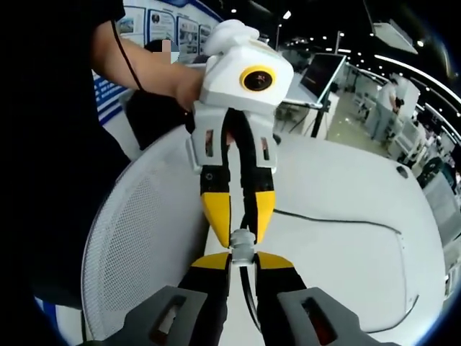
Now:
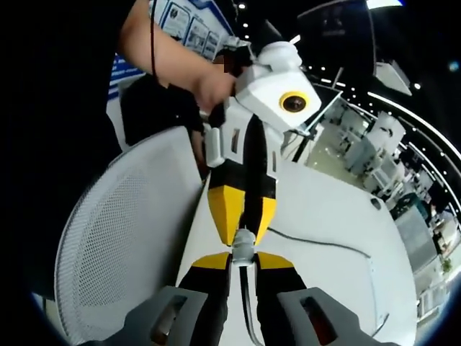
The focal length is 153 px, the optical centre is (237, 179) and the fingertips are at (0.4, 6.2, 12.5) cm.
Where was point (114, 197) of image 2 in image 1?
[128, 207]
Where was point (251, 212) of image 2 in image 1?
[250, 209]
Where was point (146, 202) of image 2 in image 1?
[162, 204]
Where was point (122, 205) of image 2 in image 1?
[138, 211]
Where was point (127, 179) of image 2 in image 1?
[139, 187]
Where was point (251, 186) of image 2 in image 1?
[246, 181]
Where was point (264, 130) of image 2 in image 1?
[247, 119]
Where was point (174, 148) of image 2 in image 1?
[180, 147]
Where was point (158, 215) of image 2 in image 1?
[177, 214]
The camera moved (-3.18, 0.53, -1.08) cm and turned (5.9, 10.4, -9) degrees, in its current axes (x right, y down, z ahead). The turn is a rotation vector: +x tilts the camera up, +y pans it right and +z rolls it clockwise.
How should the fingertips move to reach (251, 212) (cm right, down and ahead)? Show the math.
In image 1: (250, 209)
Lens distortion: small
Without the rotation = (250, 209) rotated by (-5.9, -10.4, 9) degrees = (216, 225)
Shift in x = 216 − 251 = -35 px
Pixels from centre = 216 − 237 = -21 px
Depth = (focal length × move right − pixels from centre × move ahead) / shift = (153 × (-3.18) − (-21) × (-1.08)) / (-35) = (-486.54 − 22.68) / (-35) = -509.22 / (-35) = 14.5 cm
Right of the camera = (x − centre x) × depth / focal length = (251 − 237) × 14.5 / 153 = 1.3 cm
Down from the camera = (y − centre y) × depth / focal length = (212 − 179) × 14.5 / 153 = 3.1 cm
Offset = (right, down, depth) − fingertips = (1.3, 3.1, 14.5) − (0.4, 6.2, 12.5) = (0.9, -3.1, 2.0) cm
Between the fingers? no
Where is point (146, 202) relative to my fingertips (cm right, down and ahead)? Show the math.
In image 1: (162, 204)
Lens distortion: too large to triangulate
Depth by eye ≈ 23.9 cm
Right of the camera ≈ -16.3 cm
Down from the camera ≈ 4.1 cm
Offset = (right, down, depth) − fingertips = (-16.3, 4.1, 23.9) − (0.4, 6.2, 12.5) = (-16.7, -2.1, 11.4) cm
Between the fingers? no
